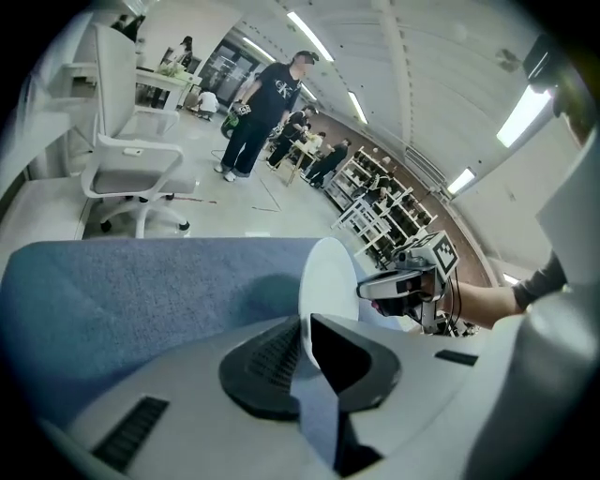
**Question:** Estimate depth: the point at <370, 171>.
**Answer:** 143.2 inches

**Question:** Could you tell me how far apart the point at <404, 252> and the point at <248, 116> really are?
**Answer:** 66.3 inches

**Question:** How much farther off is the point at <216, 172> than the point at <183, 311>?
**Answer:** 50.9 inches

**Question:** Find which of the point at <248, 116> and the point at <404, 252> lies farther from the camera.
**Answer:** the point at <248, 116>

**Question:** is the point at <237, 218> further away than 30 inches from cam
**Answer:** yes

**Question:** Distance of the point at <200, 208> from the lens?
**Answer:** 37.5 inches

